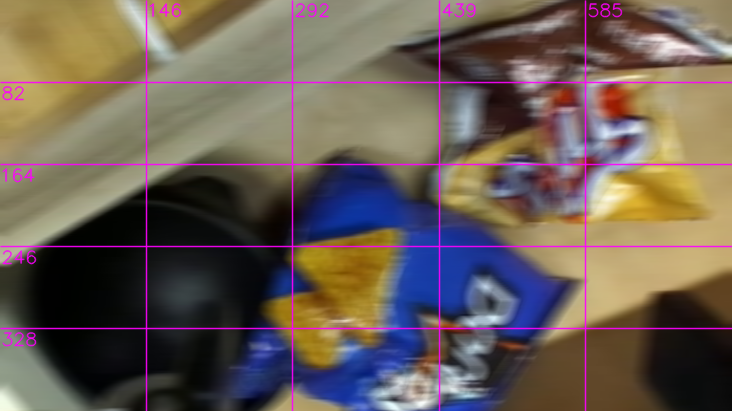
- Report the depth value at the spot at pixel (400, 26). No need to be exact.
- I'd say 0.23 m.
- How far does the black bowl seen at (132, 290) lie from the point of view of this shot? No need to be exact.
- Close to 0.34 m.
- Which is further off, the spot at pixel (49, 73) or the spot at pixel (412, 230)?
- the spot at pixel (49, 73)
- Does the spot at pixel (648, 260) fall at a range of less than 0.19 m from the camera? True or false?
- false
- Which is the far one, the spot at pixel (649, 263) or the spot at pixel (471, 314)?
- It would be the spot at pixel (649, 263).
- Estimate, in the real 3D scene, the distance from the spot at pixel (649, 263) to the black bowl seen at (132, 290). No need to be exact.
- Looks like 0.24 m.
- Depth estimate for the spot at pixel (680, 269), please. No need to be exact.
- The depth is 0.37 m.
